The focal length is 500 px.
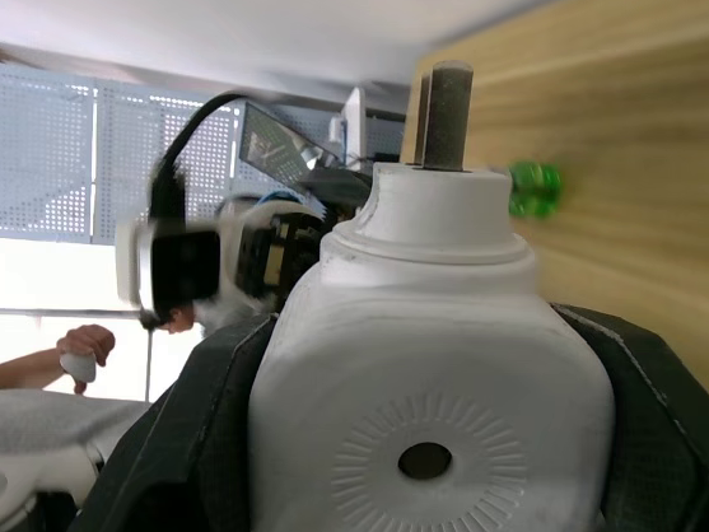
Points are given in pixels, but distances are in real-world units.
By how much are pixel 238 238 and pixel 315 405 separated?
19.2cm

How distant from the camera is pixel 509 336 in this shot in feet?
0.223

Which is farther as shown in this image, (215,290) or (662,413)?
(215,290)

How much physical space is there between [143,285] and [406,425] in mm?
185

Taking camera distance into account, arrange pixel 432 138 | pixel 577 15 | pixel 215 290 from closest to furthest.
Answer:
pixel 432 138, pixel 215 290, pixel 577 15

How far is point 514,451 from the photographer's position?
0.239 feet

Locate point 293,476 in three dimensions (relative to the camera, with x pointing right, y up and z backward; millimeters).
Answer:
(-9, -31, -73)

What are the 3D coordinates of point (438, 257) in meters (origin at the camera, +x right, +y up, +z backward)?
(0.012, 0.001, -0.073)

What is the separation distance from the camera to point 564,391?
69 mm

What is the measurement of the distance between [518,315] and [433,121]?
0.034 metres

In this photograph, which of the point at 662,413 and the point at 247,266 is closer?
the point at 662,413

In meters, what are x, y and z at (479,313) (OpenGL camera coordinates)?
(0.018, -0.007, -0.070)

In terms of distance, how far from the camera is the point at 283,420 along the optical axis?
70 millimetres

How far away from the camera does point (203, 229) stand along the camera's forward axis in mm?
240

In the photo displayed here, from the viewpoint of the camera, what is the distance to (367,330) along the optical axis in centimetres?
6.8

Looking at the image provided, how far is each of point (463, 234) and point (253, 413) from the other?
40mm

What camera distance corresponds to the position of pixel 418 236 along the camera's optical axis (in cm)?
7.5

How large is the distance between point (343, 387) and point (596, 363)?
0.038 m

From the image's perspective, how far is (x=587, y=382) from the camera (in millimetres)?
70

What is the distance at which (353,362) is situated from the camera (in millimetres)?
68

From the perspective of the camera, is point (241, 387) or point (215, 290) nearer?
point (241, 387)

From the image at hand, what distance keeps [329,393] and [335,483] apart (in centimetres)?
1.6

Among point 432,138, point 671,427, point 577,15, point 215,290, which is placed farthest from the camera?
point 577,15
